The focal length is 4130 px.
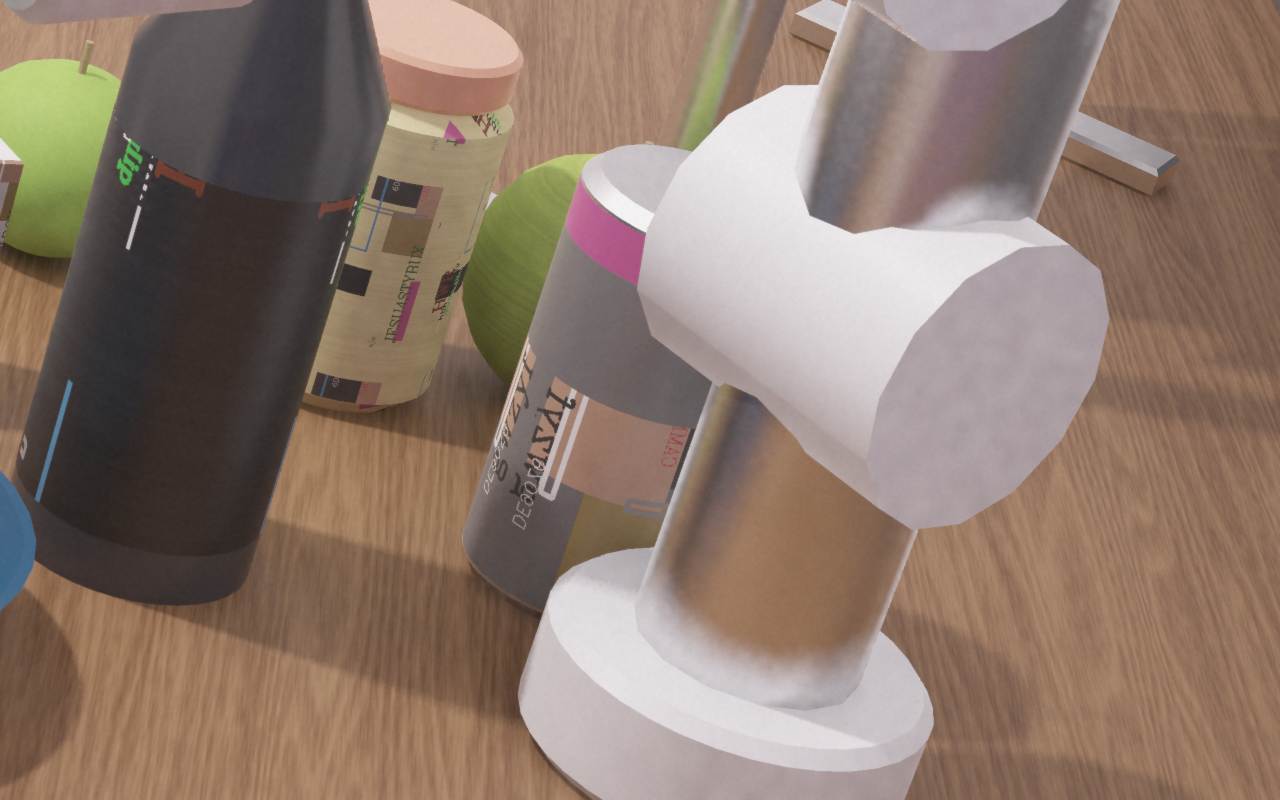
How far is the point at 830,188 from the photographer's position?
0.997 metres

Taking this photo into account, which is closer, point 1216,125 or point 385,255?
point 385,255

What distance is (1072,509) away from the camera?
1.306 meters

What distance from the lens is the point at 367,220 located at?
1173mm

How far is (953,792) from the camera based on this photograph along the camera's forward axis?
3.643ft

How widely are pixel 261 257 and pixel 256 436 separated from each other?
0.176ft

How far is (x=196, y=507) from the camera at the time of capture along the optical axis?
3.468 feet

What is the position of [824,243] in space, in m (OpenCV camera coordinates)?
(0.045, -0.038, 0.996)

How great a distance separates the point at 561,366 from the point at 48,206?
0.192 m

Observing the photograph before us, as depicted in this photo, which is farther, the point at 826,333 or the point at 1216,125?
the point at 1216,125

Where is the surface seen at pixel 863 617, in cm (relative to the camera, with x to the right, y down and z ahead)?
(5.7, 5.5, 104.4)

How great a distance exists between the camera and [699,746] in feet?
3.363

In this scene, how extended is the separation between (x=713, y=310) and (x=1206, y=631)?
298 millimetres

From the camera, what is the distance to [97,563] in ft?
3.480

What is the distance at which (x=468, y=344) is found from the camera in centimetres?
127.6

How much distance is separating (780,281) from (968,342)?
0.048m

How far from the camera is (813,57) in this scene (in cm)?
162.8

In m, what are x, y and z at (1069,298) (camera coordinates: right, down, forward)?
(0.105, -0.025, 1.008)

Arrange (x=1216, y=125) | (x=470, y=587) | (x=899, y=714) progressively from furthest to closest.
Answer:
(x=1216, y=125)
(x=470, y=587)
(x=899, y=714)

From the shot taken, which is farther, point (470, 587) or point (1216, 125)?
point (1216, 125)

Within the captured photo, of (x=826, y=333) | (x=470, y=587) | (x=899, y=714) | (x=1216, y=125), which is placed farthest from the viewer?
(x=1216, y=125)

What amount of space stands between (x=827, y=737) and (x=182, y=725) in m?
0.162
